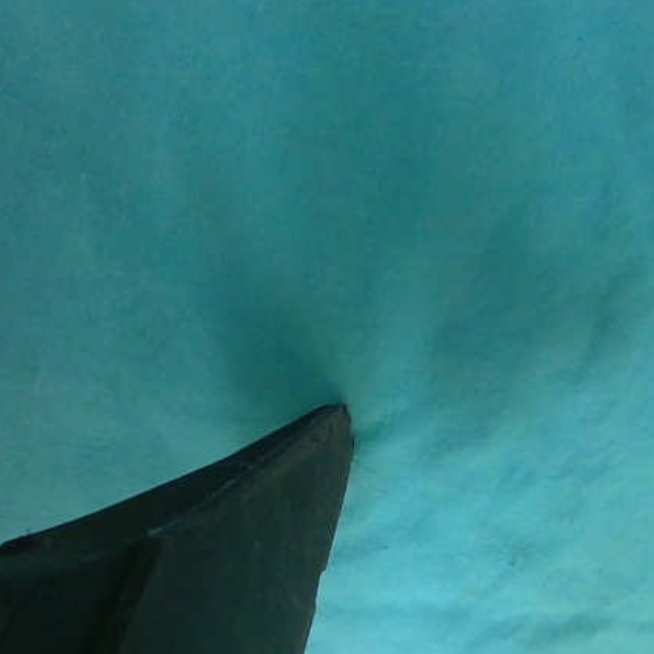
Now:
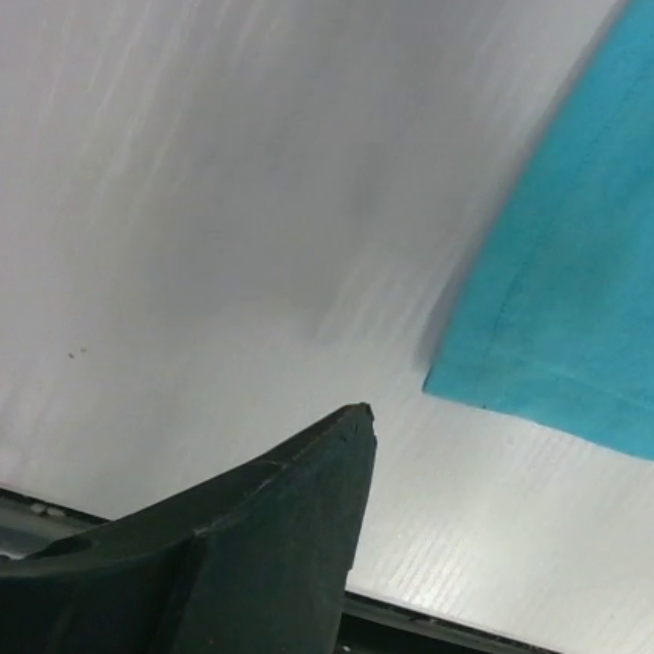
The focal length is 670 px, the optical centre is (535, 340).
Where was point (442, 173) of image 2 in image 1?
out of view
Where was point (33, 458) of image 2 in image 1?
out of view
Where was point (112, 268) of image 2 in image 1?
out of view
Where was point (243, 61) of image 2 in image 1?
out of view
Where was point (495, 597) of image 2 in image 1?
out of view
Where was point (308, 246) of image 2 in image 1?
out of view
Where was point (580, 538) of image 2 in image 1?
out of view
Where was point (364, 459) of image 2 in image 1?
on the gripper
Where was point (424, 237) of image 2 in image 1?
out of view
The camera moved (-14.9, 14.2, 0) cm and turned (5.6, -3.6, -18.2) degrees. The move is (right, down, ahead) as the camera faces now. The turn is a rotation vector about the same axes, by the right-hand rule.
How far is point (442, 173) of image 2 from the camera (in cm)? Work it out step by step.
Match in image 1: out of view, so can't triangulate
Depth by eye ≈ 16.4 cm
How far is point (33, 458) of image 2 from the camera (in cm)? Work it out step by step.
Match in image 1: out of view, so can't triangulate
Depth by eye ≈ 17.6 cm
